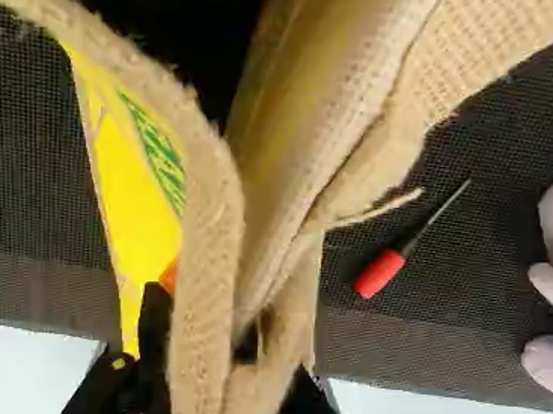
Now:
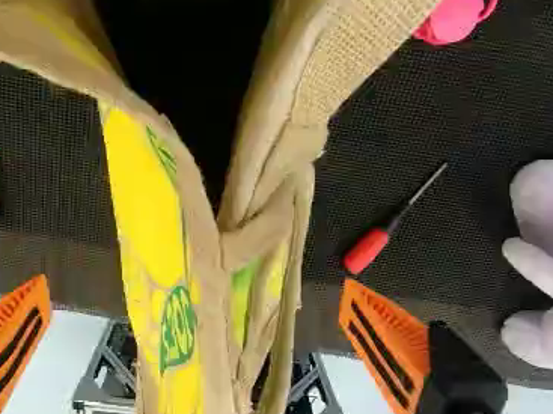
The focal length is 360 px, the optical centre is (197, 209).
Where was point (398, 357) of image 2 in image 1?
moved
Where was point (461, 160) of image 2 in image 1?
[485, 176]
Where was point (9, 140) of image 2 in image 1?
out of view
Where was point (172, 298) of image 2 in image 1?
hidden
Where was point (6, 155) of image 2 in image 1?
out of view
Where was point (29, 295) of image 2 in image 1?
moved
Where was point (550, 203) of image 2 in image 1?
out of view
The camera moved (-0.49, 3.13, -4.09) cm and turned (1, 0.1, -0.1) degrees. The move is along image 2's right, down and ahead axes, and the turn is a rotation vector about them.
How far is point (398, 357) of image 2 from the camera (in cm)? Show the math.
Same point in image 1: it moved, so can't triangulate
Depth by eye ≈ 12.8 cm
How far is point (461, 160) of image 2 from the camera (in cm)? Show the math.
Same point in image 1: (485, 176)
Lens distortion: small
Corrected for the turn = (485, 176) rotated by (-1, -0.1, 0.1) degrees = (484, 183)
Parallax in x = 484 − 461 = 23 px
Pixels from centre = 484 − 197 = 287 px
Depth = (focal length × move right − pixels from centre × move ahead) ÷ parallax = (360 × (-0.49) − 287 × (-4.09)) ÷ 23 = (-176.4 − (-1173.83)) ÷ 23 = 997.43 ÷ 23 = 43.4 cm
